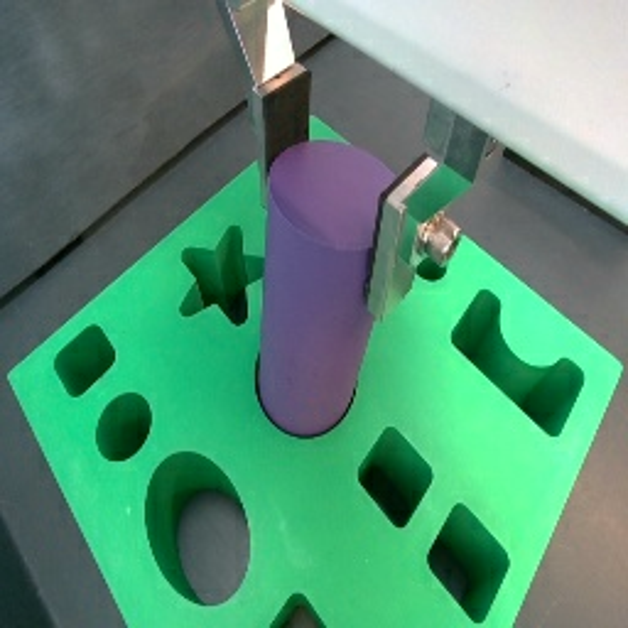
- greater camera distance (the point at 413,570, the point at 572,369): The point at 572,369.
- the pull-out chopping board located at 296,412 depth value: No pull-out chopping board in view.
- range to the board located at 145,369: 198 millimetres.
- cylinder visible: Yes.
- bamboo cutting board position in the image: No bamboo cutting board in view.
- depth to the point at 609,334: 265 millimetres.
